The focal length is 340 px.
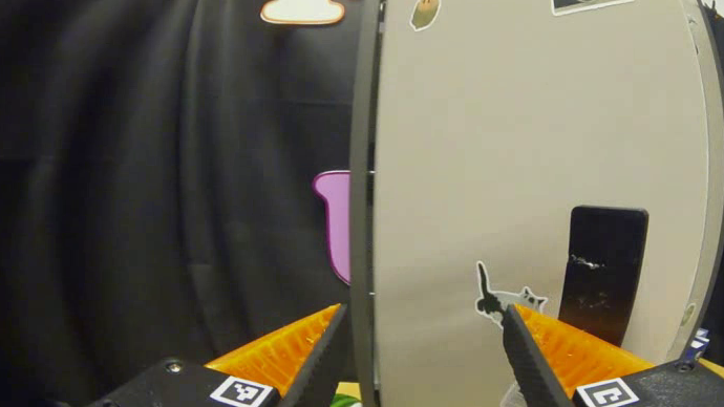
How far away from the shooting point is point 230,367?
0.094m

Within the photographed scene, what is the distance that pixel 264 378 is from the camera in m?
0.091

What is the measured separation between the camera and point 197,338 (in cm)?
60.0

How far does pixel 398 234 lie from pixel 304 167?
417mm

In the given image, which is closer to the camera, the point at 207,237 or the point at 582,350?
the point at 582,350

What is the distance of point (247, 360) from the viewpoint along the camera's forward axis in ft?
0.328

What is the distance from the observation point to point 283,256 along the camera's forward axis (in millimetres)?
703

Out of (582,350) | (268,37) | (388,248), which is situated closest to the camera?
(582,350)

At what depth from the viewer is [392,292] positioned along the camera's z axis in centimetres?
29.8

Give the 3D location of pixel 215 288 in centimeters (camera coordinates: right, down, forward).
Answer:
(-32.2, 21.4, 65.9)

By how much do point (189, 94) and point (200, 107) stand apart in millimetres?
40

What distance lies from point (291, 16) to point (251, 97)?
0.209 meters

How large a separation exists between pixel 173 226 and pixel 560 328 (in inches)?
25.64

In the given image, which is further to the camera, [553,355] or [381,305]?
[381,305]

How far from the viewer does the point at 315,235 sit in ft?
2.270

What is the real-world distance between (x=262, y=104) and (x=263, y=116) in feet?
0.096

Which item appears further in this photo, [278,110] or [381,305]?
[278,110]

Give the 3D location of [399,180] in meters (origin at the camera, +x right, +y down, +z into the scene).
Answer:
(0.031, -0.021, 0.280)

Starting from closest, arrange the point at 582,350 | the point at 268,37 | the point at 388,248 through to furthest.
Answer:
the point at 582,350 → the point at 388,248 → the point at 268,37

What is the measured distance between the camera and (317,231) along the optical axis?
69.0 cm

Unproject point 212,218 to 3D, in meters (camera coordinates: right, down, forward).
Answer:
(-0.314, 0.044, 0.654)

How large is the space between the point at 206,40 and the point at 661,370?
0.824 meters

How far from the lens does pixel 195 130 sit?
0.613 m
